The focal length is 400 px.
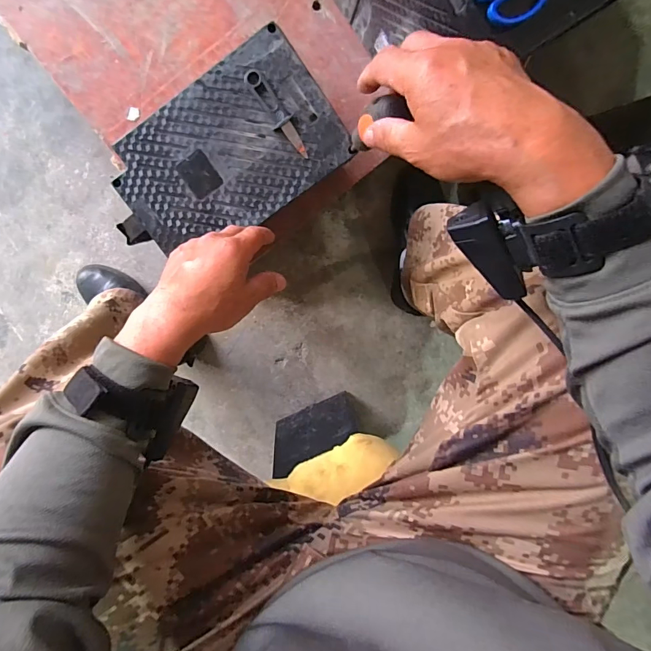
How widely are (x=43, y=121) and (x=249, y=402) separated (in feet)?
2.14

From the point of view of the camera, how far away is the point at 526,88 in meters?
0.23

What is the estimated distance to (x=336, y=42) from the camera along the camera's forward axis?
1.781 feet

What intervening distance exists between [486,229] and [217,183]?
31.2 centimetres

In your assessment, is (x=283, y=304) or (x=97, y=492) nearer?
(x=97, y=492)

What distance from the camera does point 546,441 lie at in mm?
353

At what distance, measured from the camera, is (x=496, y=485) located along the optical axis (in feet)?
1.24

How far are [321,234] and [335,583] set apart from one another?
0.55m

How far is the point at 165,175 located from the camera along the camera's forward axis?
440mm

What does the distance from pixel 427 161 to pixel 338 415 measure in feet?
1.83

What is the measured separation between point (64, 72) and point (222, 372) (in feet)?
1.88

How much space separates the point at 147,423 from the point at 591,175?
1.086ft

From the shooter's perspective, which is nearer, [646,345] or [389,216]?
[646,345]

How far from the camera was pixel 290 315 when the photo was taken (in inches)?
30.38

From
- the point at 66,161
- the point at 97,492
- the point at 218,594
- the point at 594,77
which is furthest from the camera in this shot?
the point at 594,77

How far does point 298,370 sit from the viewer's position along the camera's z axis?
2.632ft

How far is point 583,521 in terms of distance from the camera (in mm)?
358

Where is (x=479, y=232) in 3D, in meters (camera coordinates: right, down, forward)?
(0.102, -0.065, 0.278)

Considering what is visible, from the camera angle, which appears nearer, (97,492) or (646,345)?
(646,345)

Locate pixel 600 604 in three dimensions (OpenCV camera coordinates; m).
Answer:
(0.231, 0.233, 0.407)

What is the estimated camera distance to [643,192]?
0.719 ft

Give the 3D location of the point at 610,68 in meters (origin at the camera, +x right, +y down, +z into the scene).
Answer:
(0.491, -0.454, 0.701)

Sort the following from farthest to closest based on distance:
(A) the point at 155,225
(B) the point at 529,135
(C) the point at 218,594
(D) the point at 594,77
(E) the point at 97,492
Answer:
(D) the point at 594,77, (A) the point at 155,225, (C) the point at 218,594, (E) the point at 97,492, (B) the point at 529,135
